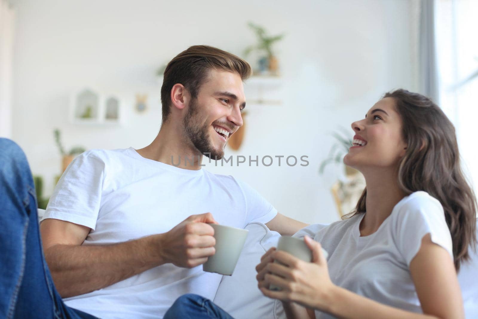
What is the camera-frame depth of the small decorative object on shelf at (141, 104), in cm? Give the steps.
Edges: (141, 94), (141, 113)
True size parallel to the image plane ≈ 16.8 cm
Size in pixels = 113 - 94 = 19 px
Focal length ≈ 410 px
Depth = focal length · true size / size in pixels = 410 · 16.8 / 19 = 362.5 cm
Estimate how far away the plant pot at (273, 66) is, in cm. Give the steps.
Edges: (273, 55), (273, 75)
True size parallel to the image plane ≈ 16.8 cm
Size in pixels = 75 - 55 = 20 px
Depth = focal length · true size / size in pixels = 410 · 16.8 / 20 = 344.4 cm
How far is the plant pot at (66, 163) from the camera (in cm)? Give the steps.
Edges: (74, 156), (62, 172)
True size parallel to the image plane ≈ 17.8 cm
Size in pixels = √((74 - 62)² + (172 - 156)²) = 20 px
Depth = focal length · true size / size in pixels = 410 · 17.8 / 20 = 364.9 cm
